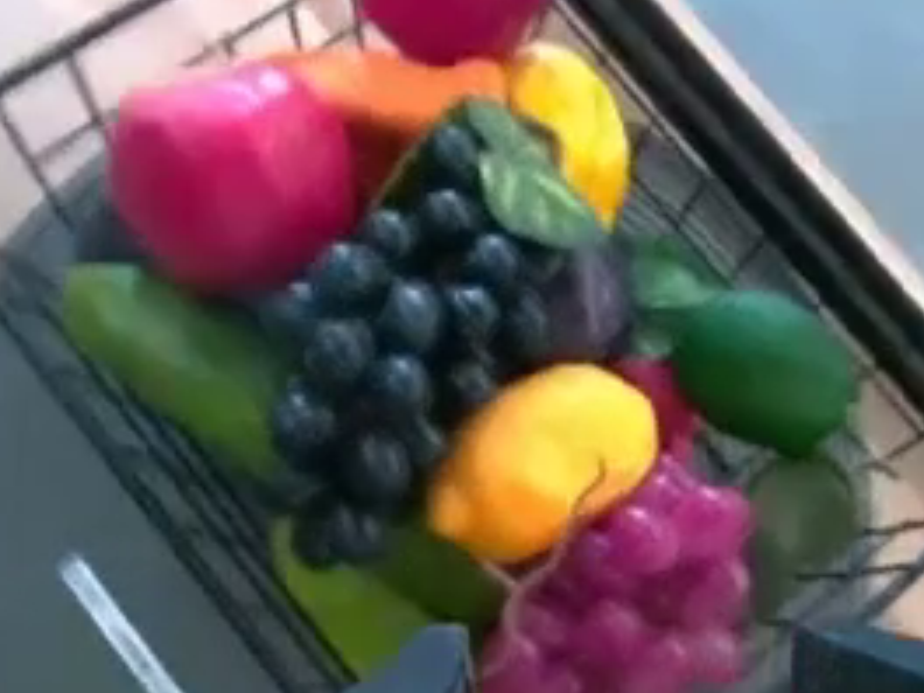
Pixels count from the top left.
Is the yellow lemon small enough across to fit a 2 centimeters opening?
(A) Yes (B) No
B
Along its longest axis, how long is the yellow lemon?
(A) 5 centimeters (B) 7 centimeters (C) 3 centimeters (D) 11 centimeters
B
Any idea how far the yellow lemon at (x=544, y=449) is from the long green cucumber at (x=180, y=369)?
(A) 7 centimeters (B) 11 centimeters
B
